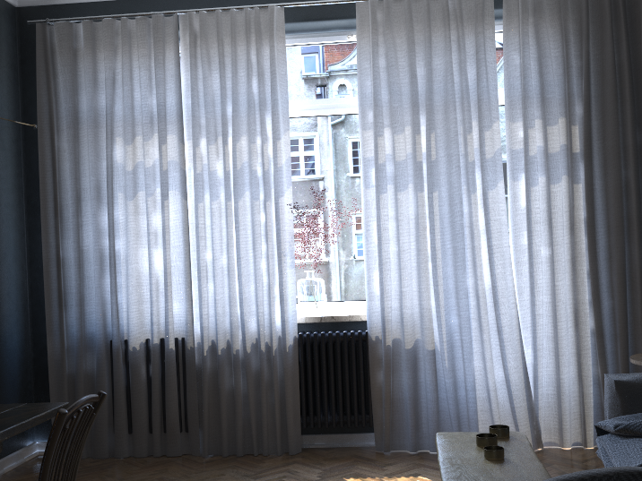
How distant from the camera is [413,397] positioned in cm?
478

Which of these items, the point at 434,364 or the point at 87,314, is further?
the point at 87,314

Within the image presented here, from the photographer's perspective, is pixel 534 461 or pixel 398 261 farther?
pixel 398 261

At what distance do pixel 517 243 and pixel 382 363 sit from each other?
1.10 m

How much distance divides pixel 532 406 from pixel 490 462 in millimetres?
2425

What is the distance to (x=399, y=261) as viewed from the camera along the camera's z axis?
4.81 metres

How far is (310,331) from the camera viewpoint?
5.01 meters

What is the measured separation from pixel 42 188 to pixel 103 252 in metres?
0.56

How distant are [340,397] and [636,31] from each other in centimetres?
285

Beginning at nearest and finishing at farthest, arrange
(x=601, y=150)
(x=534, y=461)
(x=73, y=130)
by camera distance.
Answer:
(x=534, y=461), (x=601, y=150), (x=73, y=130)

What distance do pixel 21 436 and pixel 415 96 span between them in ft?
10.7

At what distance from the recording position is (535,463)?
2398 millimetres

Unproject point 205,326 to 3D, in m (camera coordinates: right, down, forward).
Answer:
(-0.71, 0.53, 4.92)

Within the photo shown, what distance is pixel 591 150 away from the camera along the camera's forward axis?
470 cm

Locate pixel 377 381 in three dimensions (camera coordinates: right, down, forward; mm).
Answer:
(344, 863, 4853)

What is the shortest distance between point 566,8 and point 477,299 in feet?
5.96

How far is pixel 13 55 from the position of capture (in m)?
5.26

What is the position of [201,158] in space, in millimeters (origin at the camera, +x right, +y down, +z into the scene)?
(-741, -505, 4963)

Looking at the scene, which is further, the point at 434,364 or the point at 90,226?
the point at 90,226

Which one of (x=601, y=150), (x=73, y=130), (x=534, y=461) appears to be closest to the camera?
(x=534, y=461)

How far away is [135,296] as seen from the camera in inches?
197

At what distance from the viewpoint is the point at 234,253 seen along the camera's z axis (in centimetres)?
492

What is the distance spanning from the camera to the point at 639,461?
301cm
